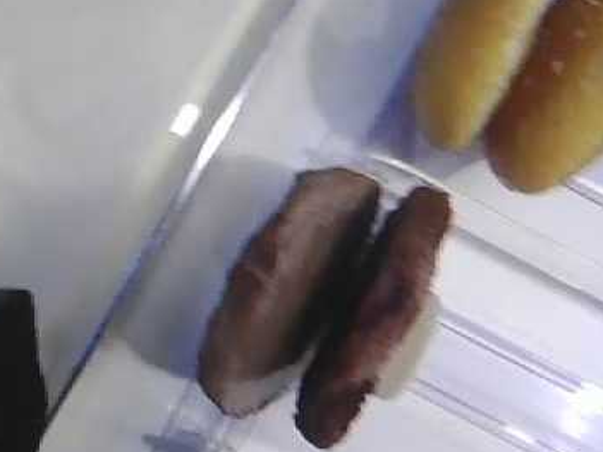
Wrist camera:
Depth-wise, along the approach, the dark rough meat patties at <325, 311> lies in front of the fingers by 13.4cm.
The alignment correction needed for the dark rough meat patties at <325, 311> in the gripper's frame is 0.3cm to the left and 8.0cm down.
